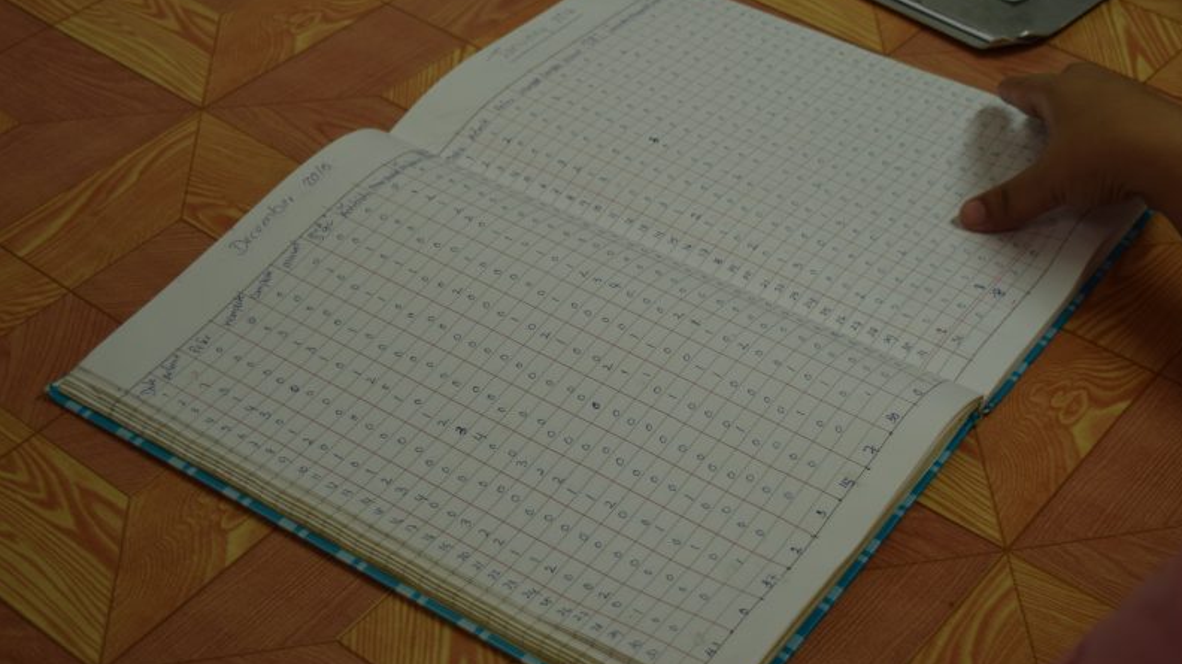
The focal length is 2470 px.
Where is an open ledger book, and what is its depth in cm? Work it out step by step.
Pixel: (612, 339)
Endpoints: (61, 400), (1132, 217)
Size in the image = sqrt((1132 - 61)**2 + (400 - 217)**2) = 1087 px
True size ~ 41.8 cm
Depth = focal length * true size / size in the image = 2470 * 41.8 / 1087 = 95.0 cm
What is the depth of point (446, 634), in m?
0.870
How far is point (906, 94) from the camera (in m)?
1.075
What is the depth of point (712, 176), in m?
1.026
